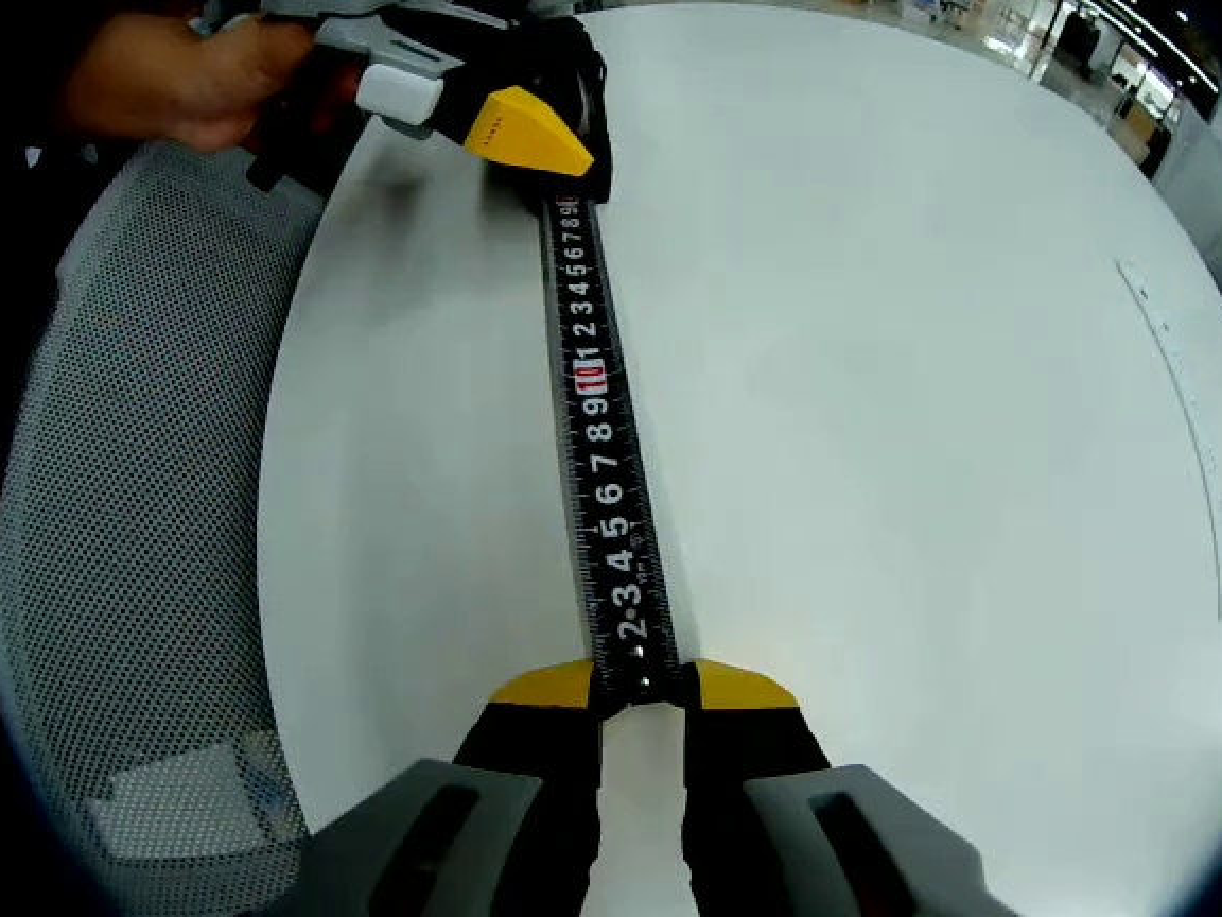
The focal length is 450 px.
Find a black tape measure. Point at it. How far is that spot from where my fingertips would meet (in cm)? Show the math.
Where the fingertips would meet: at (658, 642), depth ≈ 12.5 cm
Black tape measure: at (614, 546), depth ≈ 11.6 cm
Ahead = object depth − fingertip depth = 11.6 − 12.5 = -0.9 cm
Right of the fingertips ≈ -1.2 cm
Down from the fingertips ≈ -3.3 cm
Distance = √(ahead² + right² + down²) = √((-0.9)² + (-1.2)² + (-3.3)²) = 3.6 cm
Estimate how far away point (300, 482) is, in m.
0.15
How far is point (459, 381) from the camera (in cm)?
16.3
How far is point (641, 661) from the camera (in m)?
0.10
